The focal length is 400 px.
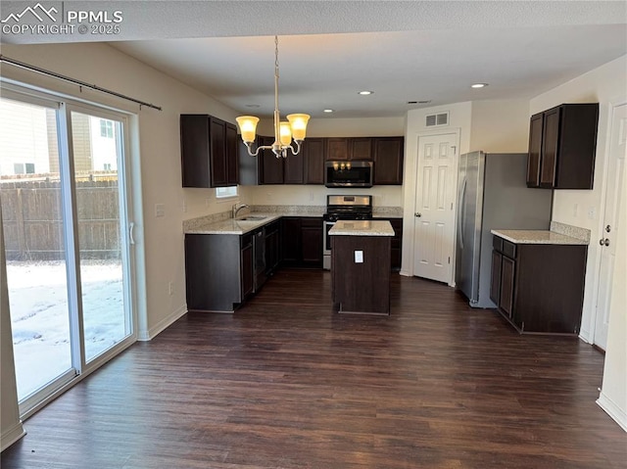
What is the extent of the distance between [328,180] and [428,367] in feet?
13.5

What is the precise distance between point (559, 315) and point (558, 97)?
2343 millimetres

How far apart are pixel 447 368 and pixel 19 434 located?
2859 millimetres

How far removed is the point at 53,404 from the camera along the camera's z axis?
265 centimetres

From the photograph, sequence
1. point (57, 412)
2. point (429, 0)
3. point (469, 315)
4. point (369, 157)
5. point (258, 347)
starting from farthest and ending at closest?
point (369, 157)
point (469, 315)
point (258, 347)
point (57, 412)
point (429, 0)

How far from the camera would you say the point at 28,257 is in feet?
8.41

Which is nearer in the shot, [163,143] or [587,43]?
[587,43]

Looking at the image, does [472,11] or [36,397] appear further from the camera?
[36,397]

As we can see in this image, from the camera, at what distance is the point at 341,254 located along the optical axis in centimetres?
443

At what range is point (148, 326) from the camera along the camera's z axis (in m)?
3.79

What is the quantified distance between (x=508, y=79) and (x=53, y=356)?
4.70m

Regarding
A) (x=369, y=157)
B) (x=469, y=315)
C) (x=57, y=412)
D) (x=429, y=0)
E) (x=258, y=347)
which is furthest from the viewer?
(x=369, y=157)

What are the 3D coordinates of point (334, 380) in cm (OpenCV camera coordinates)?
(15, 107, 297)

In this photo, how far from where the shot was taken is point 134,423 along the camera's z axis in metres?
2.45

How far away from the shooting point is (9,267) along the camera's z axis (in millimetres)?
2412

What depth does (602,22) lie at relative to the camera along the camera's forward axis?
175cm

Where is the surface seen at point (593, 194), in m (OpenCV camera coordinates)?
(2.54, -0.36, 3.66)

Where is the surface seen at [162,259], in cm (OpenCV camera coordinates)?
(-151, 25, 403)

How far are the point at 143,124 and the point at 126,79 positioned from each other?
403mm

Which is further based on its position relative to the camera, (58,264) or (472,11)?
(58,264)

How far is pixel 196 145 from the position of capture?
4336 millimetres

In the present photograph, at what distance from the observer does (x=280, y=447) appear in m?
2.22

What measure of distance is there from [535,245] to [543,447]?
211 centimetres
